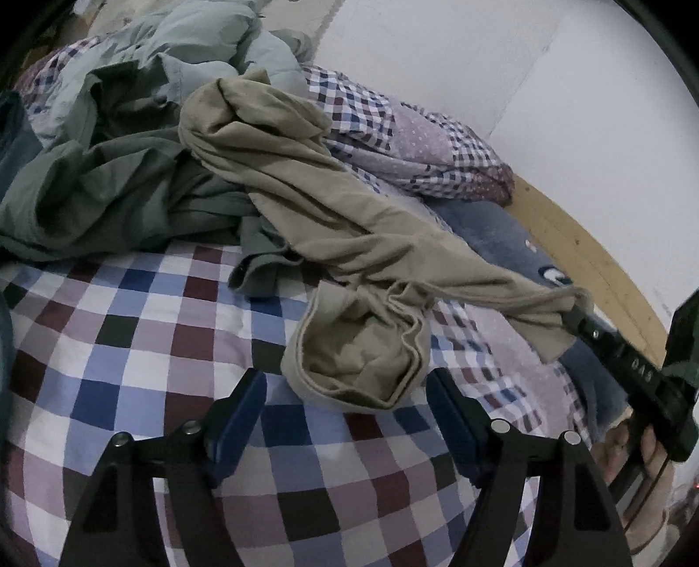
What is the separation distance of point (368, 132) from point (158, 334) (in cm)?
70.0

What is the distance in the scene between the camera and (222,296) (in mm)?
173

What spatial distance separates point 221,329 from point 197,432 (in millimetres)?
103

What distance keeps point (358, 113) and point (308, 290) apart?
0.616 m

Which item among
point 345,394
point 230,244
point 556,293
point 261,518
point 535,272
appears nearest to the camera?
point 261,518

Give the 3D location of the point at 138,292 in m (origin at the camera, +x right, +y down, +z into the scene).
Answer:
(-0.138, 0.003, 0.138)

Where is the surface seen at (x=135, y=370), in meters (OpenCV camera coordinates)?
(-0.109, 0.042, 0.100)

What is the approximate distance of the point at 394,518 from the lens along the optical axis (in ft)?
0.329

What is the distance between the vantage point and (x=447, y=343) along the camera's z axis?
0.316 meters

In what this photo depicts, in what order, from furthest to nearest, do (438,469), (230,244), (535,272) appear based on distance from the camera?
1. (535,272)
2. (230,244)
3. (438,469)

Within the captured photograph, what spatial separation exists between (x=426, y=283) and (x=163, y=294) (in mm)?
183

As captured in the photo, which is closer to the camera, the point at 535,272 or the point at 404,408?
the point at 404,408

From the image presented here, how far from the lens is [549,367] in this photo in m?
0.460

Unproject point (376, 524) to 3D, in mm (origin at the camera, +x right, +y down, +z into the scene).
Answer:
(15, 119, 93)

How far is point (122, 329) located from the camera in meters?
0.113

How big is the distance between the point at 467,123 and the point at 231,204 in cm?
145.8

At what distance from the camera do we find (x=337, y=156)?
0.684 metres

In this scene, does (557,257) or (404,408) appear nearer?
(404,408)

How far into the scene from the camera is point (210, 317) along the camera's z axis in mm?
155

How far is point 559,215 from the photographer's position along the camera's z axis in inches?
33.21

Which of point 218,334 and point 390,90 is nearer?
point 218,334

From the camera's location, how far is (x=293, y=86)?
350 millimetres

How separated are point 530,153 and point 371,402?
148.0 cm
